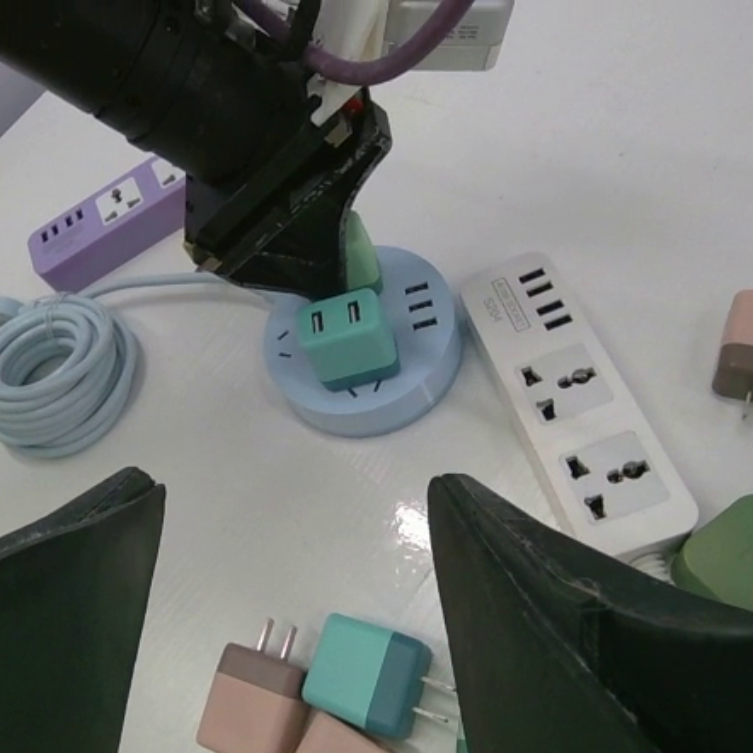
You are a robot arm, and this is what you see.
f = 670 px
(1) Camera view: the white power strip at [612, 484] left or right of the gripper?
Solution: Right
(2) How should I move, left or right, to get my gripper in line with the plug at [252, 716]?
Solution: Left
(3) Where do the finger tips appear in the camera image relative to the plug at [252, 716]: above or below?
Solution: Above
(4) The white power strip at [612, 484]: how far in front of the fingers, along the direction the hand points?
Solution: Around 70 mm
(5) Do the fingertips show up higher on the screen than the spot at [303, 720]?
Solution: Yes
